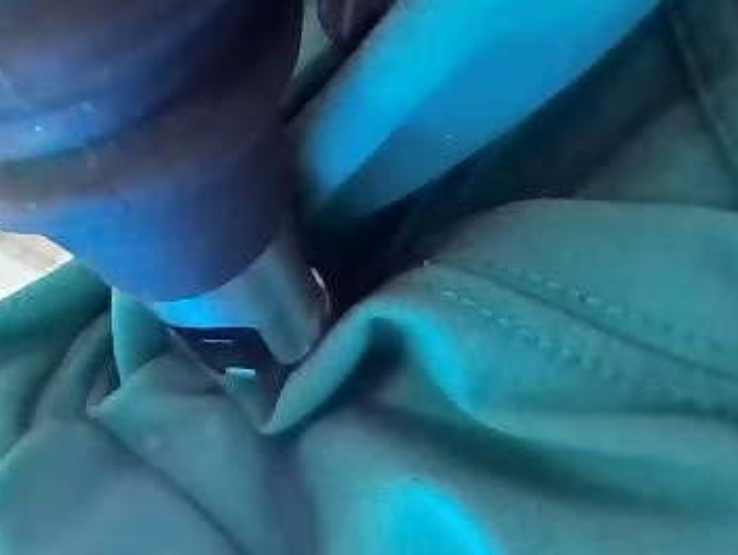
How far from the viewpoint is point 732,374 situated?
3.00 inches

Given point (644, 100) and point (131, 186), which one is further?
point (644, 100)

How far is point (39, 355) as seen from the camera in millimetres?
95

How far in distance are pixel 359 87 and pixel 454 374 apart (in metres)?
0.035

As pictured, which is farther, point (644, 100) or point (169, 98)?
point (644, 100)

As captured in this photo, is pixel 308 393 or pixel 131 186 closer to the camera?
pixel 131 186

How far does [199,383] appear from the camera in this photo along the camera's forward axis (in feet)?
0.289

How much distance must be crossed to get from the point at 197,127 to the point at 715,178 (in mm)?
63

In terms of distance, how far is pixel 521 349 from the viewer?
7.8 cm

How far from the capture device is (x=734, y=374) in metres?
0.076

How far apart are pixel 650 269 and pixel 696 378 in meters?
0.013

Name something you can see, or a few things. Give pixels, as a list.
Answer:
- garment (549, 448)

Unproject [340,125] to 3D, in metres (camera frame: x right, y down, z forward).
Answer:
(-0.003, -0.018, 0.076)

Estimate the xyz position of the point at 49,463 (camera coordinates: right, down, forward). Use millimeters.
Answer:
(-43, 25, 82)

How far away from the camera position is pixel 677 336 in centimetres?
7.7

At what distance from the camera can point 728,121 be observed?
0.083m

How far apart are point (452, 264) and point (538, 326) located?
0.012 meters

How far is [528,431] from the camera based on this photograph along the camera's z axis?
77 mm
